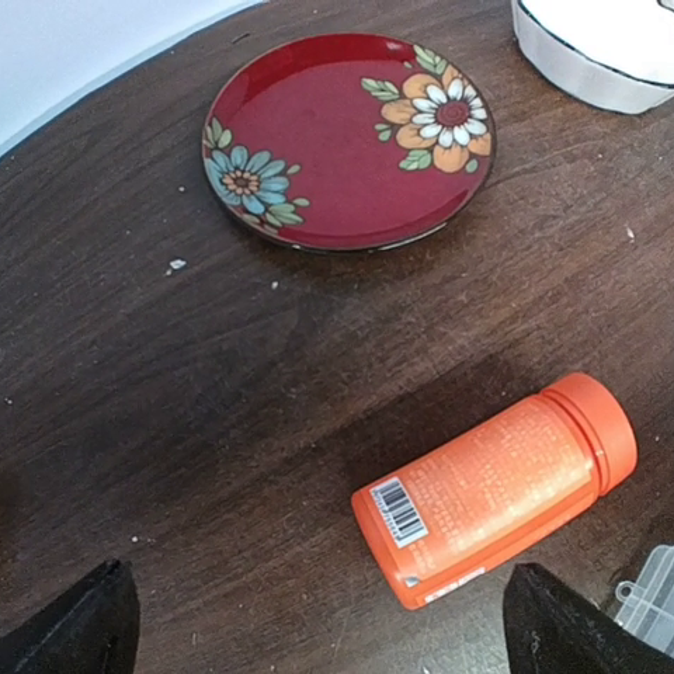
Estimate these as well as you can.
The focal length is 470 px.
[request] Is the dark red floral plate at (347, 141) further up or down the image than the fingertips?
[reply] up
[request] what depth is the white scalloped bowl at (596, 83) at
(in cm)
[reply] 21.7 cm
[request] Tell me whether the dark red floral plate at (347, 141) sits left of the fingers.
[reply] no
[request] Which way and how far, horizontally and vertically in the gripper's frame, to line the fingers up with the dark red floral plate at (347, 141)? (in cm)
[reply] 1.3 cm right, 9.2 cm up
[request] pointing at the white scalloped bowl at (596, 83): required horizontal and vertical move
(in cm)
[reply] 16.3 cm right, 14.3 cm up
